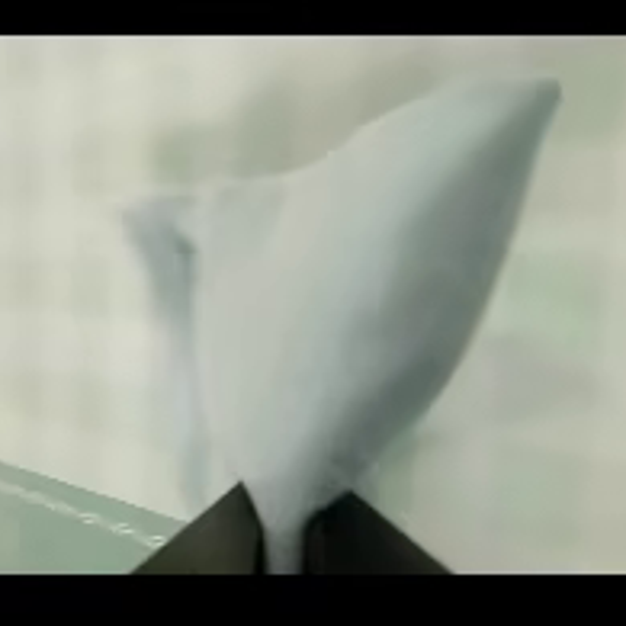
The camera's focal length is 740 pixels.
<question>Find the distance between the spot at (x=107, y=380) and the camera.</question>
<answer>0.441 meters</answer>
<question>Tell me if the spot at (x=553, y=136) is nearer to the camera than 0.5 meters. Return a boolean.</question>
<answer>true</answer>
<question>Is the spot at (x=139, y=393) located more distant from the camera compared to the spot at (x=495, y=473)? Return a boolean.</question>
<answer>true</answer>
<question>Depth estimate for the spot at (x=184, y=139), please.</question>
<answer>0.382 meters</answer>
